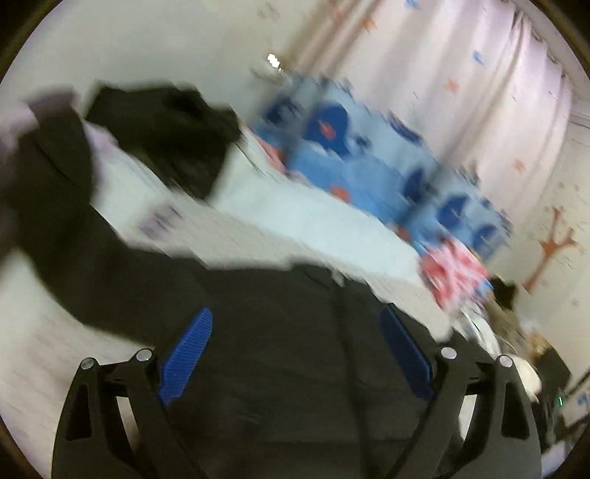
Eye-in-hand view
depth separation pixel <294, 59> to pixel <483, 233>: 24 centimeters
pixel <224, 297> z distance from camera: 35 centimeters
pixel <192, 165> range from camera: 57 centimeters
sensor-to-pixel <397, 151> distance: 92 centimeters
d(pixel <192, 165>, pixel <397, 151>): 87 centimeters
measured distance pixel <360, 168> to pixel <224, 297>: 86 centimeters
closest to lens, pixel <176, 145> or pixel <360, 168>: Pixel <176, 145>
